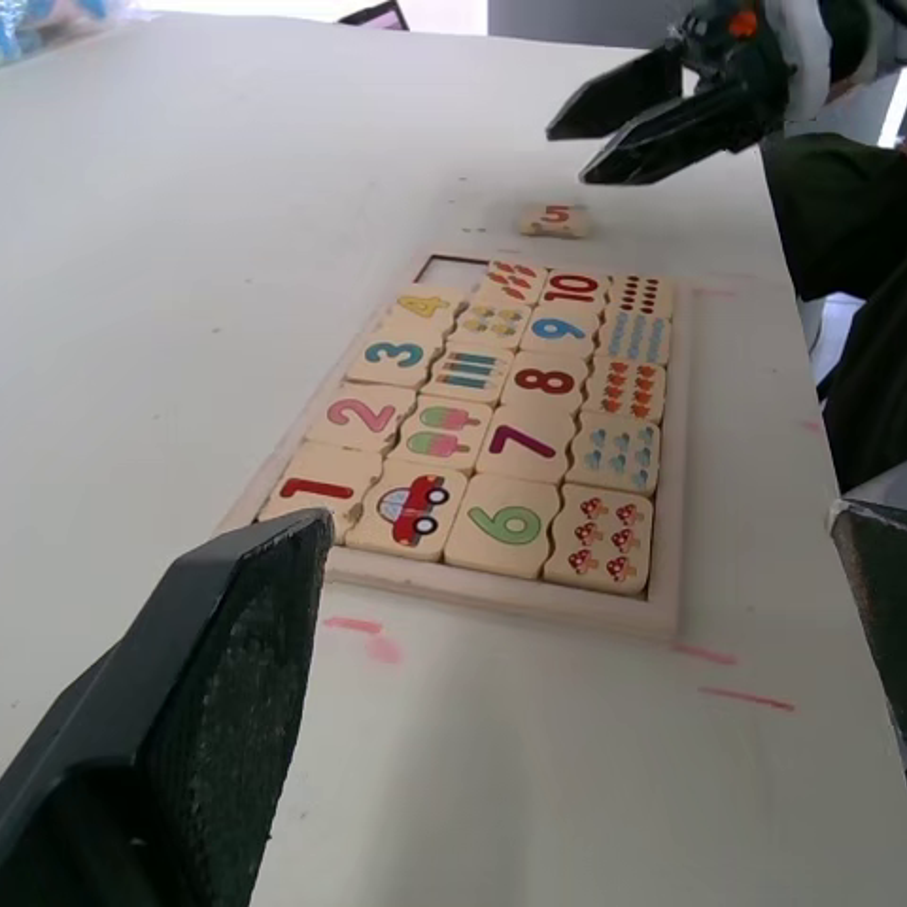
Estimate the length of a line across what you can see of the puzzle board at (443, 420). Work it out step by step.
Actual size ≈ 12.8 cm
Opposite edges: (312, 398), (685, 461)
Apparent size = √((685 − 312)² + (461 − 398)²) = 378 px
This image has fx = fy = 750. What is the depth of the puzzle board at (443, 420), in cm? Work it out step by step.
Depth = focal length × actual size / apparent size = 750 × 12.8 / 378 = 25.4 cm
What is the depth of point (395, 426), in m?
0.25
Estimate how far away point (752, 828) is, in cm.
15.7
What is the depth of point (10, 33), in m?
0.58
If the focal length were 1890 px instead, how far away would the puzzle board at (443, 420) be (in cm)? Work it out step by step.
Depth = focal length × actual size / apparent size = 1890 × 12.8 / 378 = 64.0 cm
